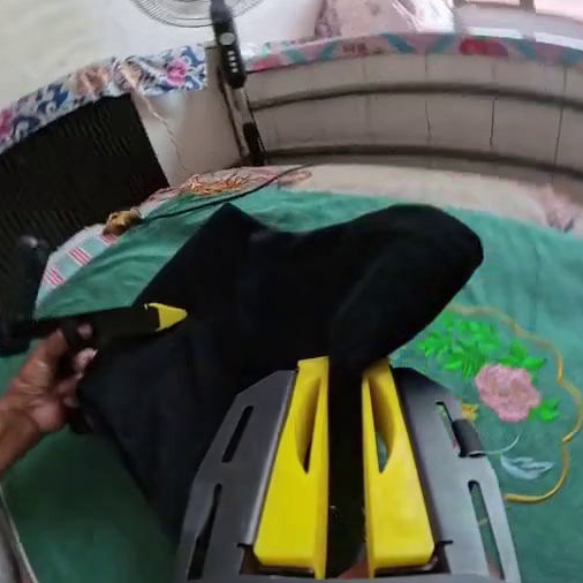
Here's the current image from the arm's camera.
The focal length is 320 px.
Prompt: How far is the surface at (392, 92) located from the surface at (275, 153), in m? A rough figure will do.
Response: 1.46m

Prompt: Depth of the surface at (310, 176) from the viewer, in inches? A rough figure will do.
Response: 79in

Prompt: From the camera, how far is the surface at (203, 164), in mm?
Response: 3265mm

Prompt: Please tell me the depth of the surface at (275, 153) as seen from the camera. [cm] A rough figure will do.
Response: 359cm

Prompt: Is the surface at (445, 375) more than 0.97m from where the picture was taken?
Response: no

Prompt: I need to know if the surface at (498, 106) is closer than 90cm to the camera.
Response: no

